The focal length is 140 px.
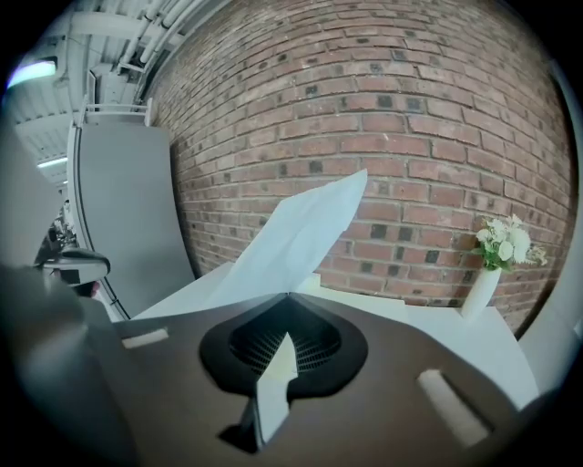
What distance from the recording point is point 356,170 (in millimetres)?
329

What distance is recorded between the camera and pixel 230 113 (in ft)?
1.383

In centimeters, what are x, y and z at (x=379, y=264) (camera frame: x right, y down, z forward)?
(26.7, 11.1, 37.2)

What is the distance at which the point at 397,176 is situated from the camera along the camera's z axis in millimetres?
290

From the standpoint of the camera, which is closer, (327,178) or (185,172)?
(327,178)

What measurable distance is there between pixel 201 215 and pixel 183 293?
408 millimetres

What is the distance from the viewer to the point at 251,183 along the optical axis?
18.70 inches

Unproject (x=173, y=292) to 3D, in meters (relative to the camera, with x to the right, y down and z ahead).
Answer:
(-0.728, 0.391, 0.644)

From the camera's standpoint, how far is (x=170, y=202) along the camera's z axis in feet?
2.044

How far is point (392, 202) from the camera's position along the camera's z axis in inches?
12.36

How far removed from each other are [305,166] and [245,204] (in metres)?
0.273

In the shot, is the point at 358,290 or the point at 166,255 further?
the point at 166,255

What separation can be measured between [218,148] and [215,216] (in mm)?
313

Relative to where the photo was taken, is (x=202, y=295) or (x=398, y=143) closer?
(x=398, y=143)

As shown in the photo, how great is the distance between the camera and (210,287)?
1.558 feet

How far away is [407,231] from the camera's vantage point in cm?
31.4

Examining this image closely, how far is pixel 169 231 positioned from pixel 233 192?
0.502 metres
